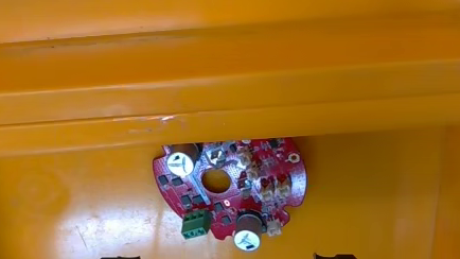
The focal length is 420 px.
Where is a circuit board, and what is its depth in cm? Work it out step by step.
Pixel: (266, 180)
Endpoints: (163, 195), (305, 183)
Span in pixels = √((305 − 163)² + (195 − 183)²) = 143 px
Real span ≈ 8.8 cm
Depth = focal length × real span / span in pixels = 420 × 8.8 / 143 = 25.8 cm
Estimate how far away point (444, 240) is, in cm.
26.1
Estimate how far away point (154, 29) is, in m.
0.228
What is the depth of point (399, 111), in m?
0.174
